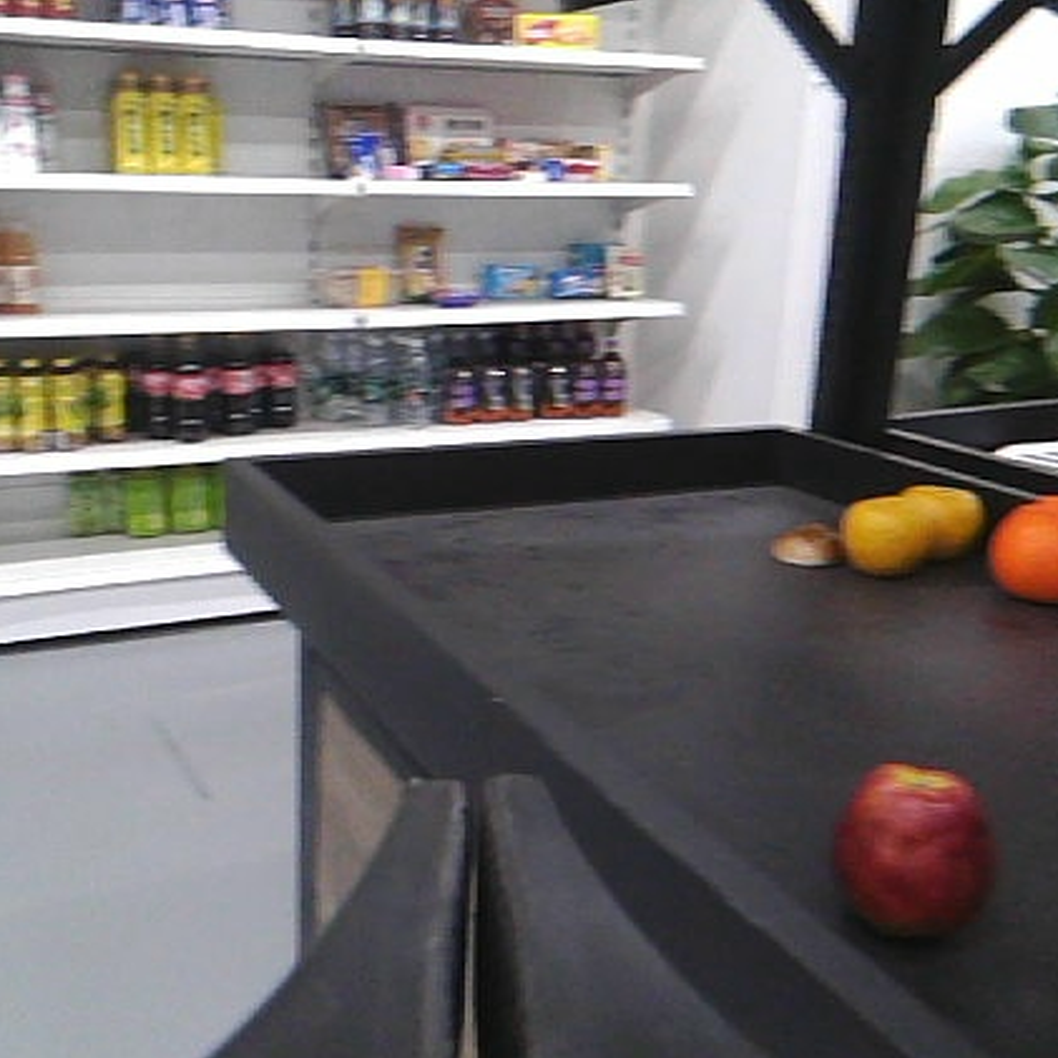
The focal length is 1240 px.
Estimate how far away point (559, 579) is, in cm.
114.3
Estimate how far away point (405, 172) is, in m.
2.97
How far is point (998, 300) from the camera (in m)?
2.98
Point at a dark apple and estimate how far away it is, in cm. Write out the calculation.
Pixel: (916, 850)
Edges: (914, 767), (914, 936)
Size in the image = 936 − 767 = 169 px
True size ≈ 7.8 cm
Depth = focal length × true size ÷ size in the image = 1240 × 7.8 ÷ 169 = 57.2 cm
